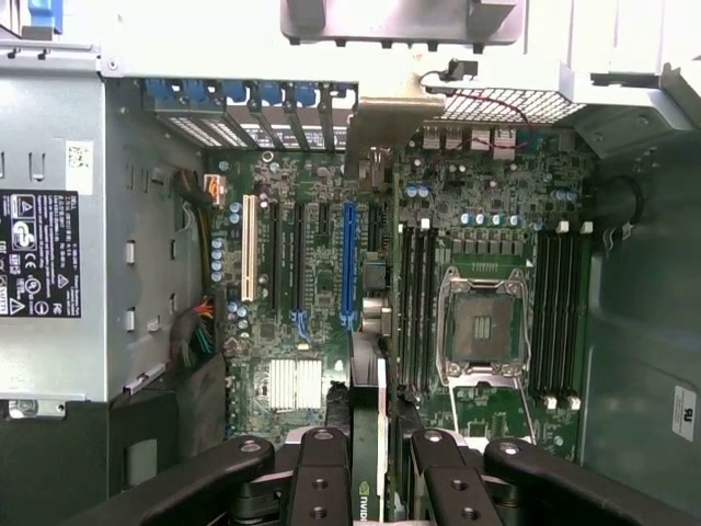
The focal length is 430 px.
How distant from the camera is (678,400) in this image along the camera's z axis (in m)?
0.268

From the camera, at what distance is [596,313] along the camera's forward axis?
1.178 feet

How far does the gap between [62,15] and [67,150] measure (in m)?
0.075

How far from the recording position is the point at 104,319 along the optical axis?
21.9 cm

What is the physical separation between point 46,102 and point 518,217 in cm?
33.1

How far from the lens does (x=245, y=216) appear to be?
0.348m

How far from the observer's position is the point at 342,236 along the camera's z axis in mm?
362

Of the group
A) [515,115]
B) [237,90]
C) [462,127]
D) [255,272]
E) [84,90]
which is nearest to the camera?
[84,90]

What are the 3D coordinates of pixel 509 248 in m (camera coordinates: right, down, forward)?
(0.135, -0.017, 0.363)

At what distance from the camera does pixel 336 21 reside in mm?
367

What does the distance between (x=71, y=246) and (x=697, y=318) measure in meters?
0.352

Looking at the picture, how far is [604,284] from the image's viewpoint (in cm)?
35.2

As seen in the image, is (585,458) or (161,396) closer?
(161,396)

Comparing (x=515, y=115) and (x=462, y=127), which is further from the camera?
(x=462, y=127)

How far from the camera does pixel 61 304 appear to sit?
0.217m

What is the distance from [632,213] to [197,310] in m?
0.330

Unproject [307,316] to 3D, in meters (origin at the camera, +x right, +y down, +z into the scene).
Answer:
(-0.036, 0.041, 0.367)
